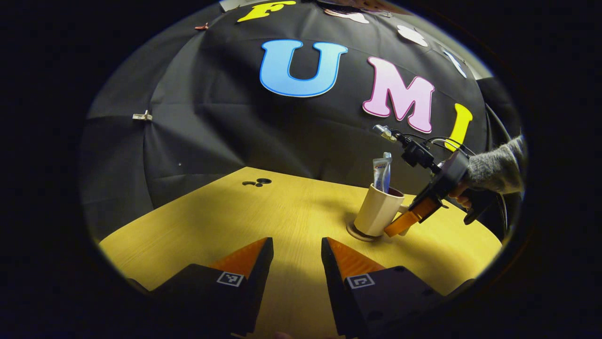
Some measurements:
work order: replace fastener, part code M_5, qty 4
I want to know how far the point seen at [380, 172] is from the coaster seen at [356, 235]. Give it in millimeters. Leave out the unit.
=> 153
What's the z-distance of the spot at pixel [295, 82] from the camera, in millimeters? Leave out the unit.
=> 445
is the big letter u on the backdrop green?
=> no, it's blue.
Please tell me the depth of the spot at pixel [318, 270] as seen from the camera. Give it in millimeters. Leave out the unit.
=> 175
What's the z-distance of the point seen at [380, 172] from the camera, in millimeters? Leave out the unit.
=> 255
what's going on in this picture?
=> a fisheye view over a wooden table shows a gripper's two jaws up front, a light-colored mug with something sticking out of it, and another gripper held near it by someone in a grey sleeve, with colorful letters on a dark cloth behind.
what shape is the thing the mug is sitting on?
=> it's round and flat, like a disc.
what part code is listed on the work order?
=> the part code listed is M_5.
